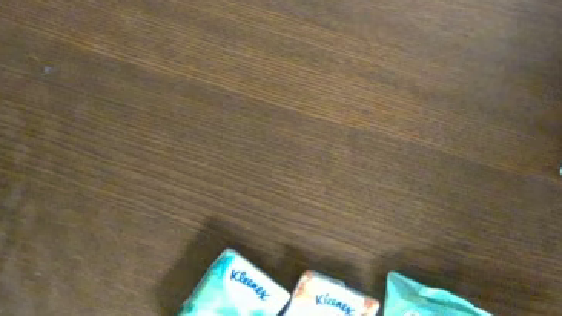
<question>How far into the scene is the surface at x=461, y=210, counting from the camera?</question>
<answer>36.8 cm</answer>
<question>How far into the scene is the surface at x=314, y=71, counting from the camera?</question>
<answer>37.7 cm</answer>
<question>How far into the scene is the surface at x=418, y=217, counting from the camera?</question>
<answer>36.6 cm</answer>
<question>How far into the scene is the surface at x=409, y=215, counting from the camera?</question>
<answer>36.5 cm</answer>
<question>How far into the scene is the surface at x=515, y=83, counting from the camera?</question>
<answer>38.3 cm</answer>
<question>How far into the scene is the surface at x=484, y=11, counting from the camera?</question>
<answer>39.0 cm</answer>
